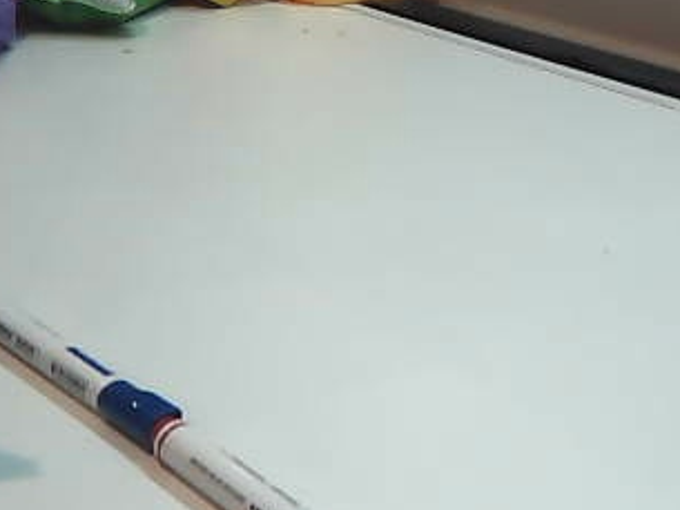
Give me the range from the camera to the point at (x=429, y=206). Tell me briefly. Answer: Approximately 0.542 m.
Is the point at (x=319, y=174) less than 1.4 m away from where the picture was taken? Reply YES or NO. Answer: YES
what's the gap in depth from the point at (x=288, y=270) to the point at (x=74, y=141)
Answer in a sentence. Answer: The point at (x=74, y=141) sits 0.160 m further back.
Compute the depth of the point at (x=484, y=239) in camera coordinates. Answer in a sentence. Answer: Its depth is about 0.504 m.
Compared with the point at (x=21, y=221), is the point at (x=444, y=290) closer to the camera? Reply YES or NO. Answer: YES
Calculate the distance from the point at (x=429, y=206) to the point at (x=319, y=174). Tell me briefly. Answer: Around 0.074 m.
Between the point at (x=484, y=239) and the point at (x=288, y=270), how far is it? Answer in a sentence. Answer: They're about 0.099 m apart.
